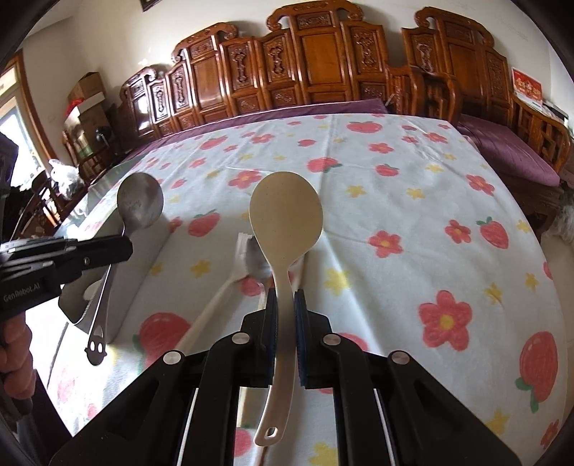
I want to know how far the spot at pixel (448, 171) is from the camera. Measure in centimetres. 26.3 cm
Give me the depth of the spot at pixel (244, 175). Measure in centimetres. 35.2 cm
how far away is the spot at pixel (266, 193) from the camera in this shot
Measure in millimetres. 144 mm
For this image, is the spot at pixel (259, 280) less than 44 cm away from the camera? yes
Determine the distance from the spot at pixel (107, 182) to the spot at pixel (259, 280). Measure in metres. 0.846 m
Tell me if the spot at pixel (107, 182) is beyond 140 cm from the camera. no
